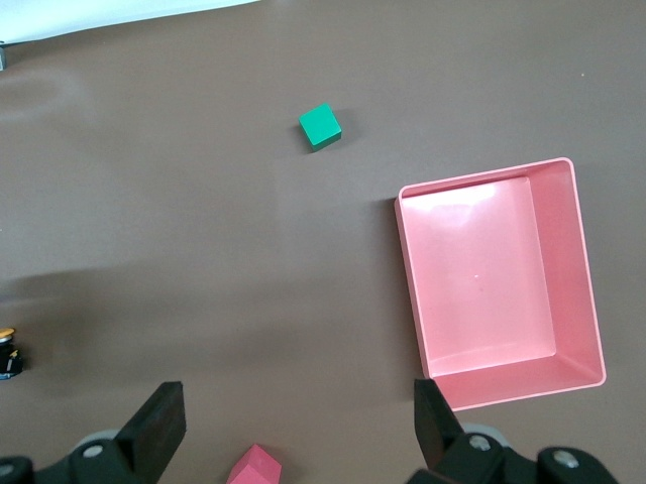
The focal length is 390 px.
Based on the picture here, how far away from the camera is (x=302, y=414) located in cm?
64.8

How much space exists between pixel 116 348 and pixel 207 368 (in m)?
0.16

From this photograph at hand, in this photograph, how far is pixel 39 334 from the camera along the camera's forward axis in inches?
25.59

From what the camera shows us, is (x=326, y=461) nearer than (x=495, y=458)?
No

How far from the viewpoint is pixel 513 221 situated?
62.2cm

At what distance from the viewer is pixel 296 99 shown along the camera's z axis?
620 millimetres

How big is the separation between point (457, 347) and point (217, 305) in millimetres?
399

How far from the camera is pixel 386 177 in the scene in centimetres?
62.4

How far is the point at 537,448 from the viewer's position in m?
0.64

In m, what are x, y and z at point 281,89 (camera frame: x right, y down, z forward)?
(-0.071, -0.246, 0.620)

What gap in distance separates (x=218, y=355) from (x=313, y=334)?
0.16 m

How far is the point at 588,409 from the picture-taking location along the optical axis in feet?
2.09

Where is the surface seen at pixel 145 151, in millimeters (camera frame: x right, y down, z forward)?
(-291, -149, 630)

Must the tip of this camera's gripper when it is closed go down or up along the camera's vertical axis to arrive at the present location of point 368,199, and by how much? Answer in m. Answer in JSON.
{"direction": "up", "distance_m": 0.131}

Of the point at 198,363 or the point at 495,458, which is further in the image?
the point at 198,363

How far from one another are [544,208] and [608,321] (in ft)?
0.72

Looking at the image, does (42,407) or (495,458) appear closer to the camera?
(495,458)

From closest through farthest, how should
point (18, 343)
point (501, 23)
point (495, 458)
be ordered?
1. point (495, 458)
2. point (501, 23)
3. point (18, 343)

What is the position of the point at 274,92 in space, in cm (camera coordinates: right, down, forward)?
(-8.2, -24.1, 62.1)

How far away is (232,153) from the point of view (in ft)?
2.06

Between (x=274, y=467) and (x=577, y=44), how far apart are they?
0.83 m

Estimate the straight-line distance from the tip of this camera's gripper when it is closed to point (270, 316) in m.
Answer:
0.49

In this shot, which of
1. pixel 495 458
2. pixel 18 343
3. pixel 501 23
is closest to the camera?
pixel 495 458

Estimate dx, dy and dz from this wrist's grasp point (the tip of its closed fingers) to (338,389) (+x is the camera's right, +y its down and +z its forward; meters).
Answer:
(0.033, 0.182, 0.481)

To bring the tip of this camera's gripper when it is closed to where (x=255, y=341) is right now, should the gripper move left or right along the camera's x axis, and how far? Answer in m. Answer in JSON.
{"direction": "left", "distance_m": 0.104}

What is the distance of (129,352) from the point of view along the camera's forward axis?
2.128 feet

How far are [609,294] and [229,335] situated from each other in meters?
0.62
